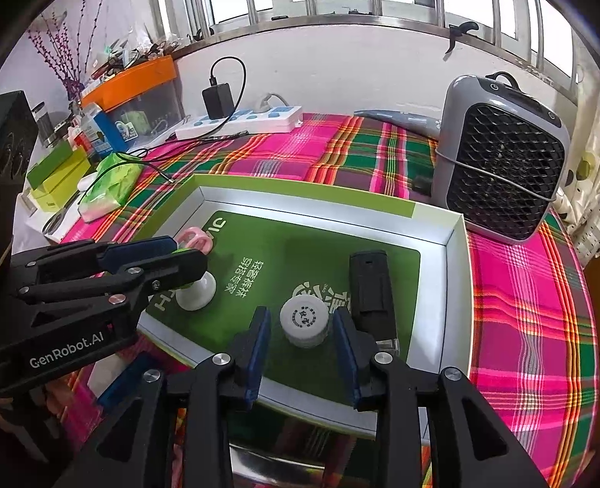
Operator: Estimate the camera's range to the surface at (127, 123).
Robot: roughly 0.423 m
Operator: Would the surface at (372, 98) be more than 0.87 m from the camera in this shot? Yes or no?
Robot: no
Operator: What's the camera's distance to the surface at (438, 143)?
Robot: roughly 0.155 m
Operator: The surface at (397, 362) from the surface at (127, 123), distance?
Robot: roughly 0.688 m
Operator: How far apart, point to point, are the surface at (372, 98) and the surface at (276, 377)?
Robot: roughly 0.541 m
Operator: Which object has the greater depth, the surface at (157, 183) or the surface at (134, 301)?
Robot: the surface at (157, 183)
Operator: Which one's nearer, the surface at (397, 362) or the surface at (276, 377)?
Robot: the surface at (397, 362)
